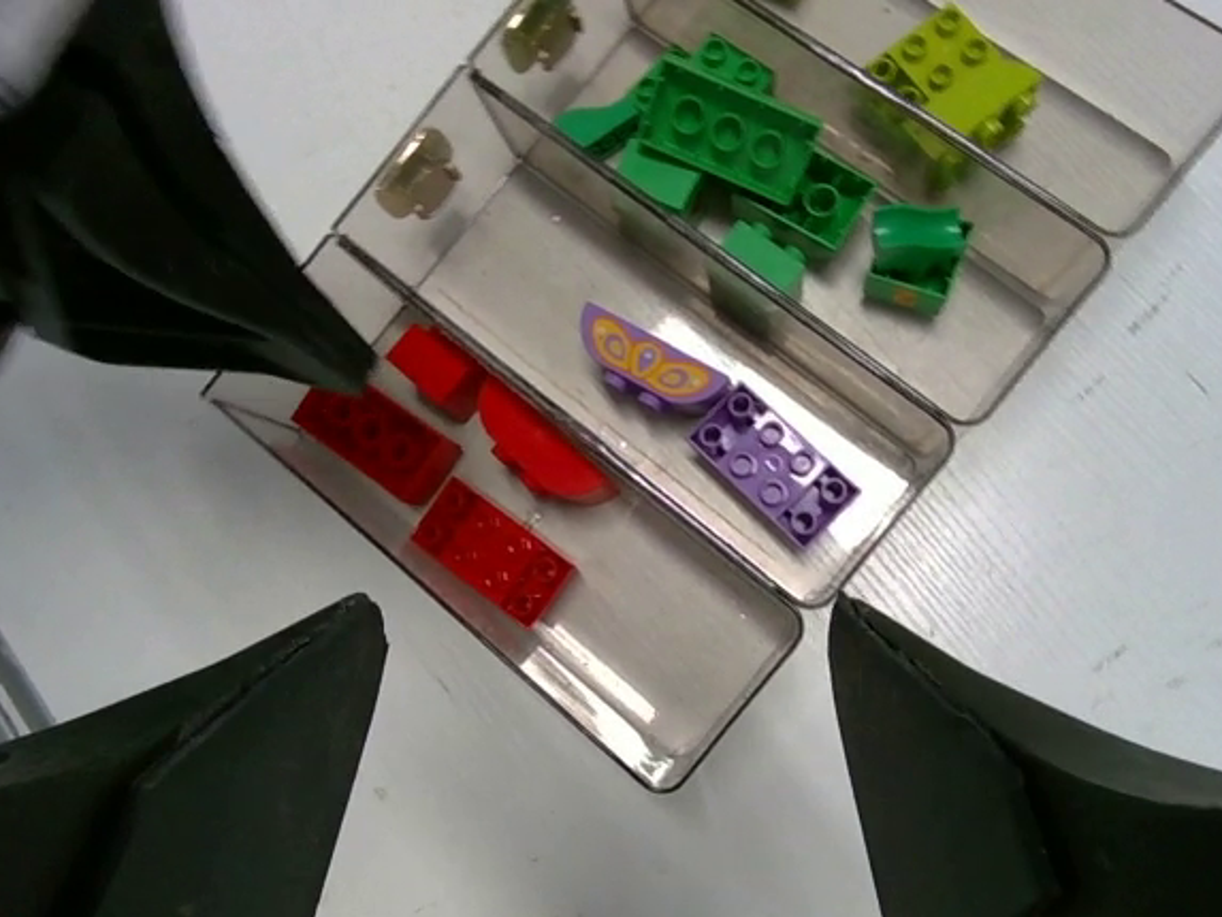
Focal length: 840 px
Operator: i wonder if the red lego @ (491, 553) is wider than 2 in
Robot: no
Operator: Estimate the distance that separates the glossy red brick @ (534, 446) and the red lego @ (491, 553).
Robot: 2 in
